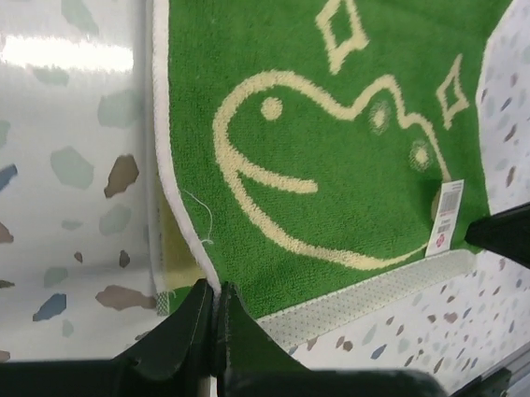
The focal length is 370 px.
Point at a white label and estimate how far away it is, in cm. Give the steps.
Location: (451, 191)
Edge pixels: (437, 253), (454, 181)
Size in pixels = √((454 − 437)² + (253 − 181)²) = 74 px
Physical size ≈ 4.7 cm
Distance = focal length × physical size ÷ size in pixels = 370 × 4.7 ÷ 74 = 23.5 cm
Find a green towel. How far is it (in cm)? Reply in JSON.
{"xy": [319, 119], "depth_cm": 19.0}
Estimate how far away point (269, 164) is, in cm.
17.7
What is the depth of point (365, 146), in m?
0.208
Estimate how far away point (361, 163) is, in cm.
20.6
